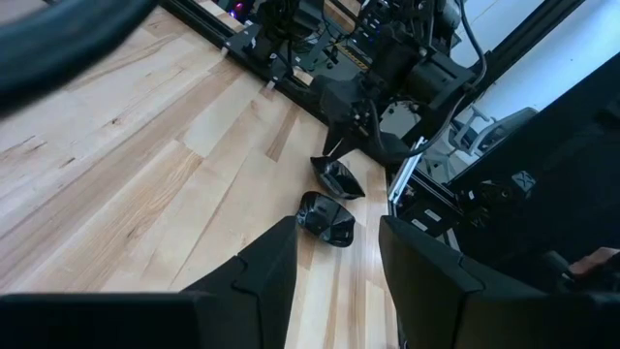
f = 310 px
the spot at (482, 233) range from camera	76 centimeters
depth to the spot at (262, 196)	41 centimeters
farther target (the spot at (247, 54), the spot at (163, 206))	the spot at (247, 54)
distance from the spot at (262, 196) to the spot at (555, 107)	281 centimeters
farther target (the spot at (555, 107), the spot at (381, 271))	the spot at (555, 107)
